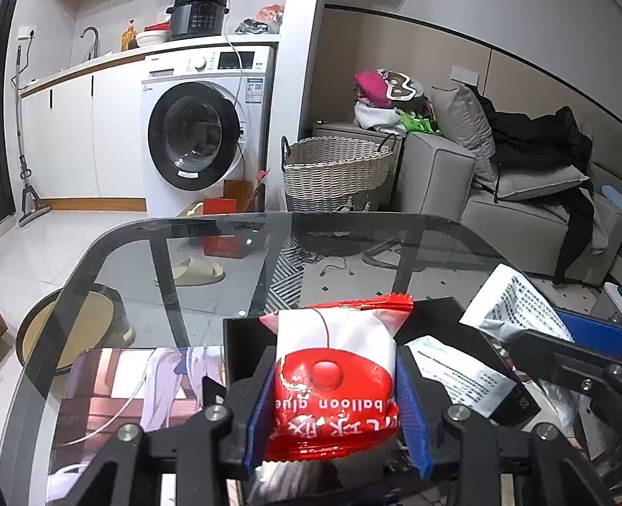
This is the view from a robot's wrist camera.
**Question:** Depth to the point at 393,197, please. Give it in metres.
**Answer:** 1.54

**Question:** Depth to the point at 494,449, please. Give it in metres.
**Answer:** 0.05

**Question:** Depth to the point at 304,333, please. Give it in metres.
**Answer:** 0.11

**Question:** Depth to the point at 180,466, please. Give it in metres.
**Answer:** 0.06

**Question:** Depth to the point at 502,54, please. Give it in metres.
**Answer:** 1.34

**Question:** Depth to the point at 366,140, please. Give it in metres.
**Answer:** 1.37

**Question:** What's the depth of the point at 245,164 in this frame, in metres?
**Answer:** 1.27

